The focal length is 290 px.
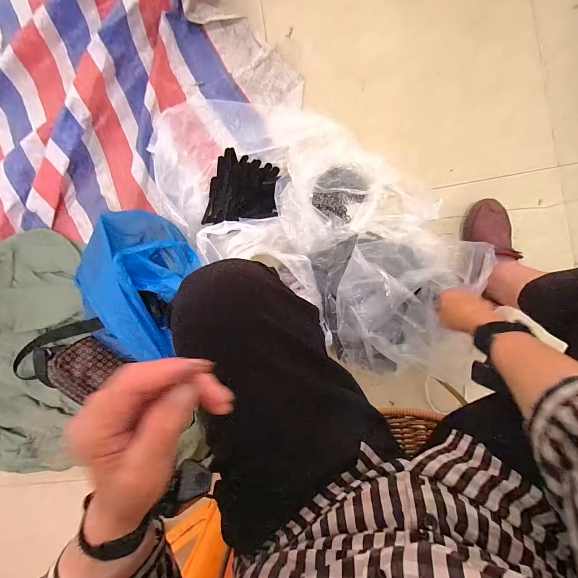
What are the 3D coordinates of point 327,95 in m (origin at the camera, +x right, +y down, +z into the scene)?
(0.098, -0.490, 0.754)

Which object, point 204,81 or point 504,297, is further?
point 204,81

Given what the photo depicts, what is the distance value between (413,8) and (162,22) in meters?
0.606

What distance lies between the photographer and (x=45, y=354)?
26.38 inches

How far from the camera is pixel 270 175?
0.718 m

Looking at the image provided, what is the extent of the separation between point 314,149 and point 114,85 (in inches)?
20.80

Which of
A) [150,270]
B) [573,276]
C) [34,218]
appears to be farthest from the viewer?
[34,218]

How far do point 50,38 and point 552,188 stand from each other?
130.4 cm

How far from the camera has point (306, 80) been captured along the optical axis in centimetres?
75.6

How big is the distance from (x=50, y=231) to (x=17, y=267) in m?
0.133

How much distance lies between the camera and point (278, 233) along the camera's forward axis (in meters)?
0.624

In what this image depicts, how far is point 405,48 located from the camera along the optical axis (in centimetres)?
70.4

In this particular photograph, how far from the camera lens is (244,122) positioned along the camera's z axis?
735 millimetres

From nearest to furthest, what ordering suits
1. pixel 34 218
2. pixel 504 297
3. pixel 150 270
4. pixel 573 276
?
1. pixel 573 276
2. pixel 504 297
3. pixel 150 270
4. pixel 34 218

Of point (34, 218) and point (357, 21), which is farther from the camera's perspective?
point (34, 218)

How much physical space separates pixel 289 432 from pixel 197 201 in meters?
0.582

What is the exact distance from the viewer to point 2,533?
145.0cm

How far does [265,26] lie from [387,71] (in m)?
0.325

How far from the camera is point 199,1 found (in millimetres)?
722

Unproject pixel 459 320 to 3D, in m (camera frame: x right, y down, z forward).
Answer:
(0.243, 0.045, 0.410)

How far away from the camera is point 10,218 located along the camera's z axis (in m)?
0.831

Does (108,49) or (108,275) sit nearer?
(108,275)

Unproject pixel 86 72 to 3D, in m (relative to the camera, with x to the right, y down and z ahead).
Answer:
(-0.477, -0.511, 0.711)
